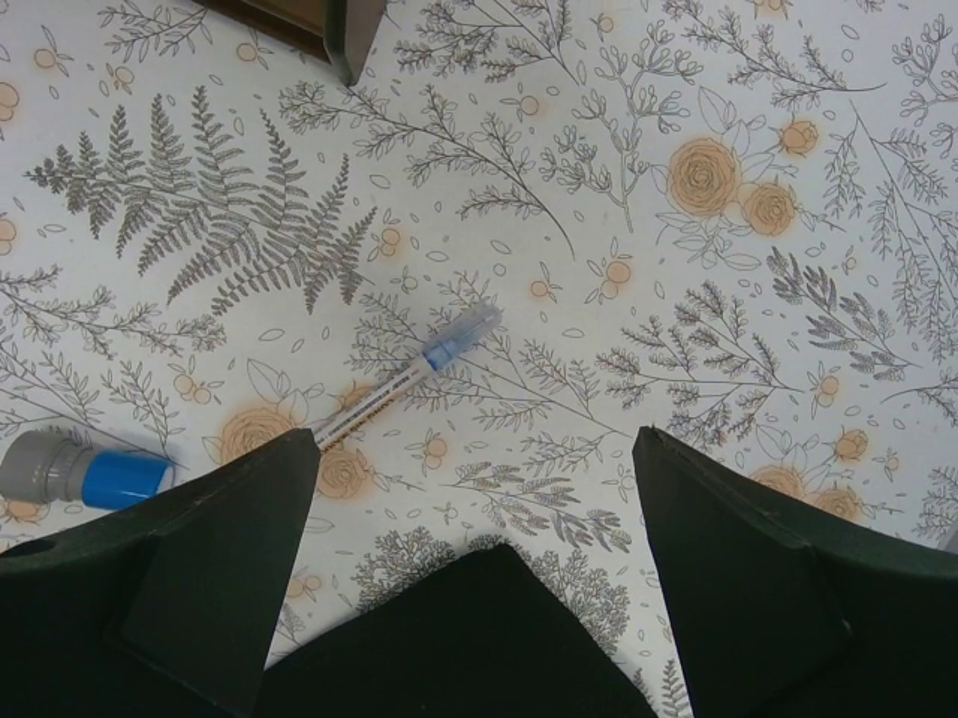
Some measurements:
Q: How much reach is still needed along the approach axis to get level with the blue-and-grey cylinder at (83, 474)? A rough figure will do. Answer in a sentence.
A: Depth-wise, along the approach, the blue-and-grey cylinder at (83, 474) lies in front of the fingers by 5 cm.
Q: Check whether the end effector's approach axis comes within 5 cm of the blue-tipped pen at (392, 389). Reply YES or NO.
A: NO
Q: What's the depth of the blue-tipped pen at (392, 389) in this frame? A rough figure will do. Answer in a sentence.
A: In camera coordinates, the blue-tipped pen at (392, 389) has a depth of 29 cm.
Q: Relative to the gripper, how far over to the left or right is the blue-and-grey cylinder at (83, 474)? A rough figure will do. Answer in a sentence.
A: Seen from the wrist camera, the blue-and-grey cylinder at (83, 474) is offset from the fingertips by 18 cm left.
